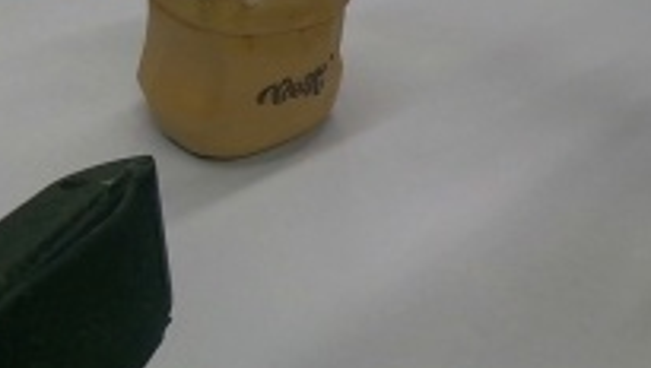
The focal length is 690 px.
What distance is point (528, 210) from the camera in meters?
0.29

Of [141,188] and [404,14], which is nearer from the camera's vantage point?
[141,188]

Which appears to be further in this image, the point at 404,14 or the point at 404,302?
the point at 404,14

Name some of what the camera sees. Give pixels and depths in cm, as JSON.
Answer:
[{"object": "pot", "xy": [242, 42], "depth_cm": 25.6}]

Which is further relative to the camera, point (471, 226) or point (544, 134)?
point (544, 134)

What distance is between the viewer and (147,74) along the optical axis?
288mm

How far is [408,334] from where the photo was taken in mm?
236

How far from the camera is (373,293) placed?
248mm

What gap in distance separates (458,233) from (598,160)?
0.10 m

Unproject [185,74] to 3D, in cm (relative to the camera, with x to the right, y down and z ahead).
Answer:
(-5.2, -4.2, 26.9)

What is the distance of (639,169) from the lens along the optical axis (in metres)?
0.32

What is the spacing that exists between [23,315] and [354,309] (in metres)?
0.18

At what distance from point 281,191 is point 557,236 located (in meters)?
0.12

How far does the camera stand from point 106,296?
0.08 m

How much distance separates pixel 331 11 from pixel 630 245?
0.16 meters

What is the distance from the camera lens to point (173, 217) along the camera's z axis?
10.53 inches

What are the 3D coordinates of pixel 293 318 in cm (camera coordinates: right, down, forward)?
(-0.9, 4.5, 23.7)

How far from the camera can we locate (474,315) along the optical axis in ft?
0.80
